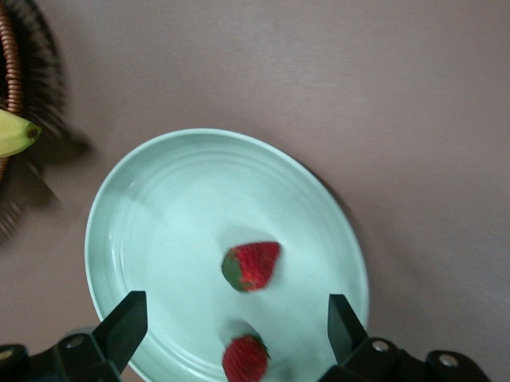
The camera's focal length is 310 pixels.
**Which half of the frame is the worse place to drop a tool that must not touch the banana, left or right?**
Left

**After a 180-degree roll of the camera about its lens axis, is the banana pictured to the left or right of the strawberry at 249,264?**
Right

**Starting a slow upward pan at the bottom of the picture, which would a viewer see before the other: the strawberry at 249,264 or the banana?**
The strawberry

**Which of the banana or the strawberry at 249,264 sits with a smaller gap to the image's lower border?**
The strawberry

